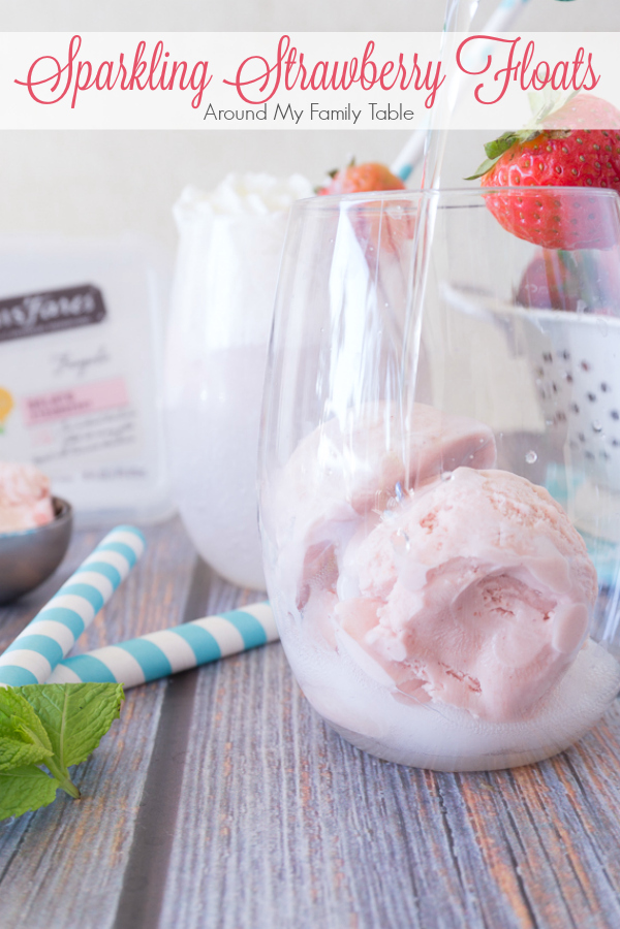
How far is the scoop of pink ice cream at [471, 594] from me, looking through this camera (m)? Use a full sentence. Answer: The distance from the camera to the scoop of pink ice cream at [471, 594] is 0.247 metres.
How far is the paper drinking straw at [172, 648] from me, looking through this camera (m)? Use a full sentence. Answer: The distance from the camera to the paper drinking straw at [172, 648] is 0.329 metres.
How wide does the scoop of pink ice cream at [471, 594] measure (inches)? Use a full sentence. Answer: A gripper closing on the scoop of pink ice cream at [471, 594] needs an opening of about 2.1 inches.
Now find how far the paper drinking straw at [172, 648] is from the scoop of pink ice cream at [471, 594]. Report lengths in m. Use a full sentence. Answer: The Euclidean distance from the scoop of pink ice cream at [471, 594] to the paper drinking straw at [172, 648] measures 0.109 metres.
